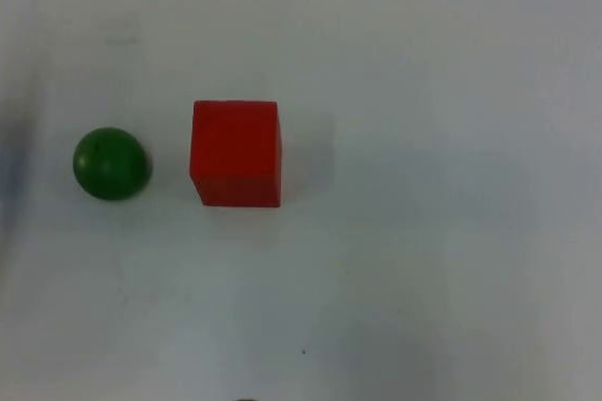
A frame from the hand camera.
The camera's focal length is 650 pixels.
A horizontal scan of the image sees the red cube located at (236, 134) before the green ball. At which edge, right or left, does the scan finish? left
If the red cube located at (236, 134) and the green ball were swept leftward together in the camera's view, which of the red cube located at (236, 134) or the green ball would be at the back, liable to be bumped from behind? the red cube
